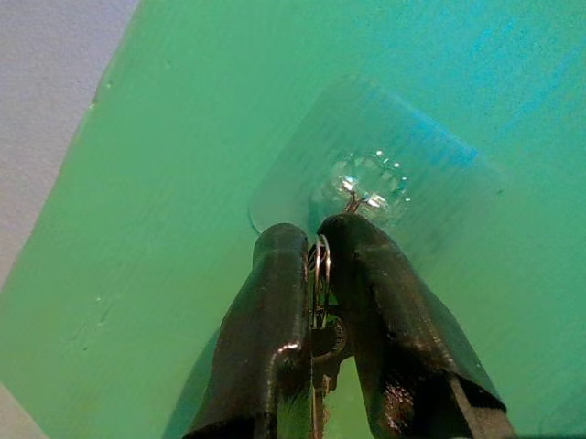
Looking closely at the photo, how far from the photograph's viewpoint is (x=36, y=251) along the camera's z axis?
151mm

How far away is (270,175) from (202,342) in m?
0.065

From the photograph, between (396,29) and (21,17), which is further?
(21,17)

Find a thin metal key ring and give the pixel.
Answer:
[320,269]

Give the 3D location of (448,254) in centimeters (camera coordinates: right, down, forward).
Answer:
(4.5, 1.1, 10.7)

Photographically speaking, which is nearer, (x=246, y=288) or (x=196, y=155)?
(x=246, y=288)

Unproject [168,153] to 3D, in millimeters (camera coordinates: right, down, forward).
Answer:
(-44, -22, 129)

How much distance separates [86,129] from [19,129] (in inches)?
1.28

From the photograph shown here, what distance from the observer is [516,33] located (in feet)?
0.318

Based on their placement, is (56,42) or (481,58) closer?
(481,58)

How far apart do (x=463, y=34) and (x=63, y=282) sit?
0.165m

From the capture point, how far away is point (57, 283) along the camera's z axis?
0.149 metres

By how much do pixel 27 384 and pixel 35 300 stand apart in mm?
38

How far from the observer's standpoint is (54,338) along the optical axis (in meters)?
0.152

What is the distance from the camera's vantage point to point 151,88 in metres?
0.129

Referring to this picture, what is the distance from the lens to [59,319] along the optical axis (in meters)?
0.151

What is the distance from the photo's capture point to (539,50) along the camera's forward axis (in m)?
0.096

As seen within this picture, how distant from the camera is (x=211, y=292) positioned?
0.425ft
